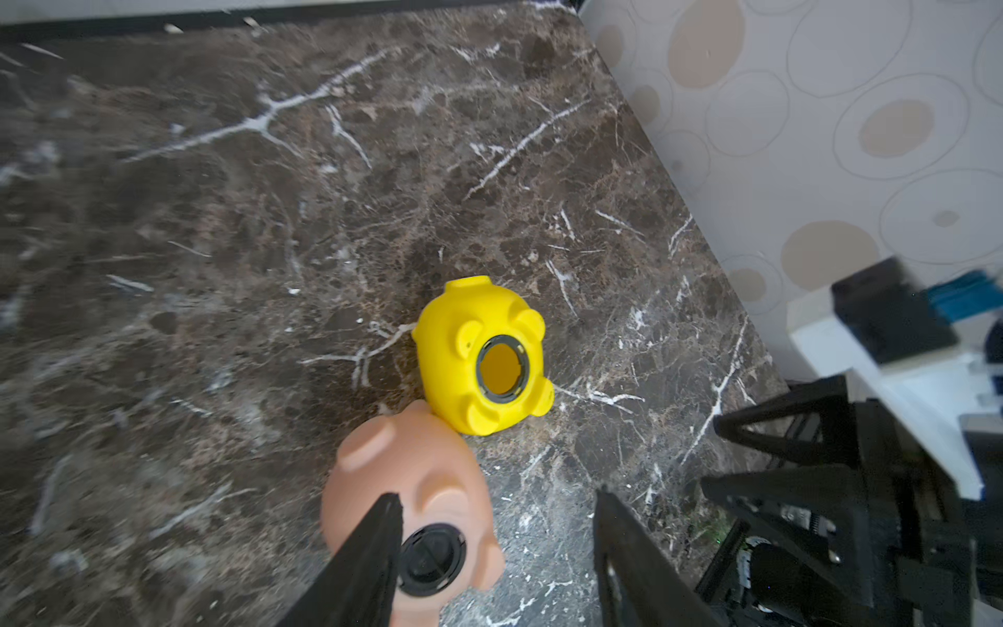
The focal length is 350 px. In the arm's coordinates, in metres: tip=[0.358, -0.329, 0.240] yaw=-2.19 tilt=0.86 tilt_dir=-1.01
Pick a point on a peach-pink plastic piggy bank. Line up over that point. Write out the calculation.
Peach-pink plastic piggy bank: pixel (405, 453)
Spot straight below the gripper: (408, 470)
Error right in the picture ≈ -0.001 m
Error up in the picture ≈ 0.008 m
Picture right, in the arm's axes = (cos(yaw), sin(yaw)) = (cos(-2.19), sin(-2.19)) = (-0.580, -0.814)
Picture up, in the arm's axes = (-sin(yaw), cos(yaw)) = (0.814, -0.580)
Move = error right × picture right + error up × picture up = -0.001 × (-0.580, -0.814) + 0.008 × (0.814, -0.580) = (0.007, -0.004) m
New position = tip + move = (0.358, -0.329) + (0.007, -0.004) = (0.365, -0.333) m
Distance to move = √(0.007² + (-0.004)²) = 0.008 m
Already lined up (within 0.02 m)? 0.008 < 0.02, so yes
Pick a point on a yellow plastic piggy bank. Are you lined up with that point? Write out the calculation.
Yellow plastic piggy bank: pixel (478, 332)
Spot straight below the gripper: (408, 470)
Error right in the picture ≈ 0.041 m
Error up in the picture ≈ 0.081 m
Picture right, in the arm's axes = (cos(yaw), sin(yaw)) = (cos(-2.19), sin(-2.19)) = (-0.580, -0.814)
Picture up, in the arm's axes = (-sin(yaw), cos(yaw)) = (0.814, -0.580)
Move = error right × picture right + error up × picture up = 0.041 × (-0.580, -0.814) + 0.081 × (0.814, -0.580) = (0.042, -0.080) m
New position = tip + move = (0.358, -0.329) + (0.042, -0.080) = (0.400, -0.409) m
Distance to move = √(0.042² + (-0.080)²) = 0.090 m
Lined up (within 0.02 m)? 0.090 ≥ 0.02, so no
